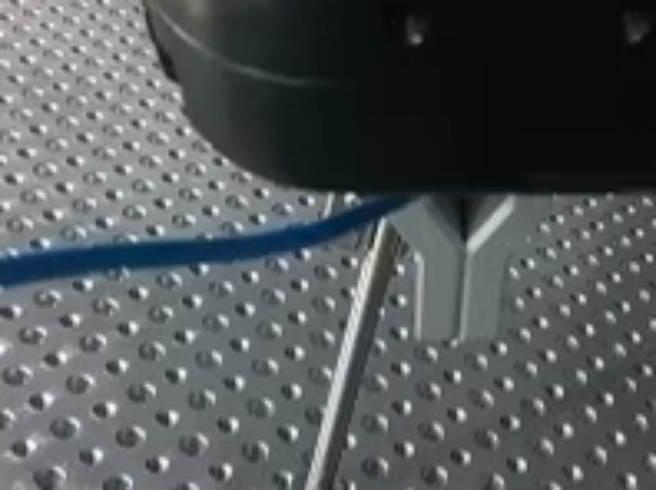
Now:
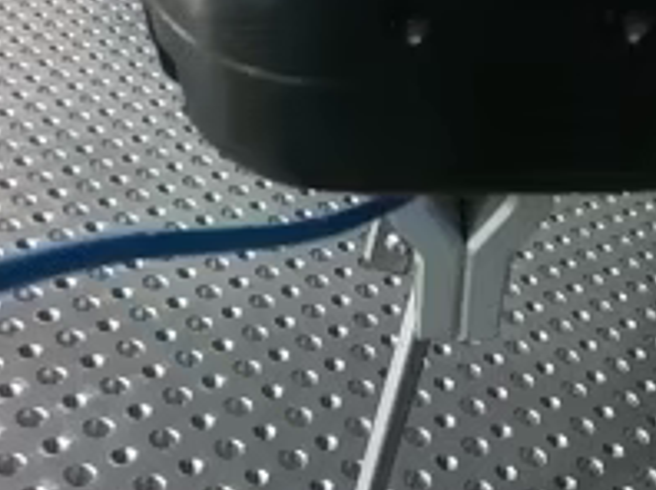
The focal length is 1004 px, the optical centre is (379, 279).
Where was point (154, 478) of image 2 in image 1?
[133, 430]
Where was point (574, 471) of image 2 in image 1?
[518, 412]
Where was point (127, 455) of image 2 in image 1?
[107, 409]
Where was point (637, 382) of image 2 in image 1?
[578, 326]
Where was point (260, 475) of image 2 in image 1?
[231, 423]
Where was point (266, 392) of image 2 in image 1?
[234, 345]
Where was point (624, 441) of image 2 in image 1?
[565, 383]
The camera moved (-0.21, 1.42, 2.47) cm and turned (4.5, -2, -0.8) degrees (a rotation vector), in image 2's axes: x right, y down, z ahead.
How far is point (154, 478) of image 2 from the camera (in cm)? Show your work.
In image 1: (133, 430)
Lens distortion: small
Corrected for the turn = (133, 430) rotated by (-4.5, 2, 0.8) degrees = (164, 507)
Shift in y = 507 - 478 = 29 px
Pixels from centre = 507 - 279 = 228 px
Depth = (focal length · move down - pixels from centre · move ahead) / shift = (1004 · 1.42 - 228 · 2.47) / 29 = (1425.68 - 563.16) / 29 = 862.52 / 29 = 29.7 cm
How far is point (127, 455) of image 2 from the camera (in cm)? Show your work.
In image 1: (107, 409)
Lens distortion: small
Corrected for the turn = (107, 409) rotated by (-4.5, 2, 0.8) degrees = (139, 485)
Shift in y = 485 - 455 = 30 px
Pixels from centre = 485 - 279 = 206 px
Depth = (focal length · move down - pixels from centre · move ahead) / shift = (1004 · 1.42 - 206 · 2.47) / 30 = (1425.68 - 508.82) / 30 = 916.86 / 30 = 30.6 cm
